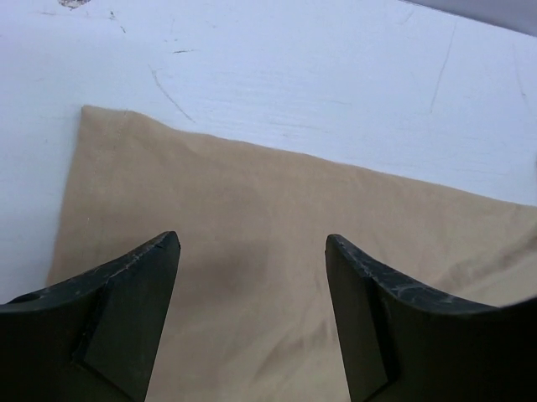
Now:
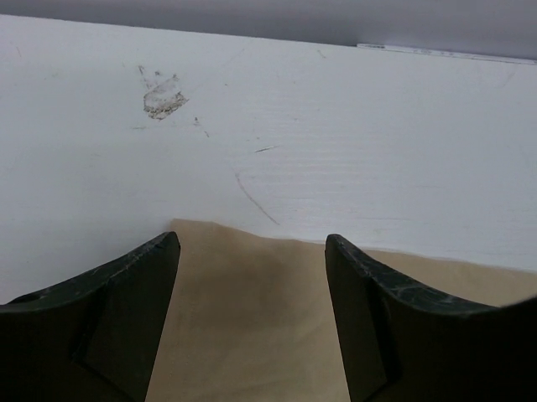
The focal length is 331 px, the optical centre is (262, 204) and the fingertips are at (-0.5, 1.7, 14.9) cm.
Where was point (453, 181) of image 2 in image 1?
[357, 99]
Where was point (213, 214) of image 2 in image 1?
[128, 105]
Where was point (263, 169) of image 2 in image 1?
[180, 69]
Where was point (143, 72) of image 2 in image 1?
out of view
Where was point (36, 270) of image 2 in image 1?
out of view
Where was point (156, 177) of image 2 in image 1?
[67, 65]
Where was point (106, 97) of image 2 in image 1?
out of view
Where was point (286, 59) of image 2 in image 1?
out of view
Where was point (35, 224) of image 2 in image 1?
out of view
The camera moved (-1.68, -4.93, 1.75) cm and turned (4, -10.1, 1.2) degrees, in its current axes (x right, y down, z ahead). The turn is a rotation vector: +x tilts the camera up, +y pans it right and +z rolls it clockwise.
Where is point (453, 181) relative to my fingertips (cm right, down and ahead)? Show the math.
Match in image 1: (357, 99)
Lens distortion: small
Without the rotation = (357, 99) rotated by (-4, 10.1, -1.2) degrees = (419, 115)
Parallax in y = 115 − 181 = -66 px
Pixels from centre = 115 − 204 = -89 px
Depth = (focal length × move down − pixels from centre × move ahead) ÷ parallax = (331 × (-4.93) − (-89) × 1.75) ÷ (-66) = (-1631.83 − (-155.75)) ÷ (-66) = -1476.08 ÷ (-66) = 22.4 cm
Right of the camera ≈ 13.2 cm
Down from the camera ≈ -1.6 cm
From the fingertips = (right, down, depth) − fingertips = (13.2, -1.6, 22.4) − (-0.5, 1.7, 14.9) = (13.7, -3.3, 7.5) cm
Is that point where the fingertips would close? no
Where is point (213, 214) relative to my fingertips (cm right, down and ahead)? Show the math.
Match in image 1: (128, 105)
Lens distortion: small
Without the rotation = (128, 105) rotated by (-4, 10.1, -1.2) degrees = (192, 136)
Parallax in y = 136 − 214 = -78 px
Pixels from centre = 136 − 204 = -68 px
Depth = (focal length × move down − pixels from centre × move ahead) ÷ parallax = (331 × (-4.93) − (-68) × 1.75) ÷ (-78) = (-1631.83 − (-119)) ÷ (-78) = -1512.83 ÷ (-78) = 19.4 cm
Right of the camera = (x − centre x) × depth ÷ focal length = (213 − 262) × 19.4 ÷ 331 = -2.9 cm
Down from the camera = (y − centre y) × depth ÷ focal length = (214 − 204) × 19.4 ÷ 331 = 0.6 cm
From the fingertips = (right, down, depth) − fingertips = (-2.9, 0.6, 19.4) − (-0.5, 1.7, 14.9) = (-2.4, -1.1, 4.5) cm
Is that point where the fingertips would close? no
